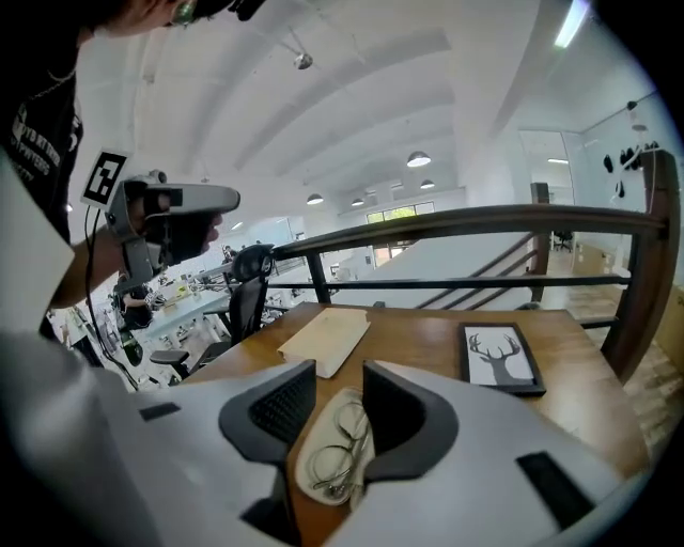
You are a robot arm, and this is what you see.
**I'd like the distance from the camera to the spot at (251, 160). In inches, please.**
It's 135.4 inches away.

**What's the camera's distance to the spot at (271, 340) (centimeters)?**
48.9 centimeters.

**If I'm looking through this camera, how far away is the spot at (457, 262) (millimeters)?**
1560 millimeters, roughly.

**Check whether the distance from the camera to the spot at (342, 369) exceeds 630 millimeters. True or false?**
false

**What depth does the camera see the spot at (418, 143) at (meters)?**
Maybe 3.676 meters.

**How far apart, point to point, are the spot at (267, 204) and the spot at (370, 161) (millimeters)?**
About 3706 millimeters apart.

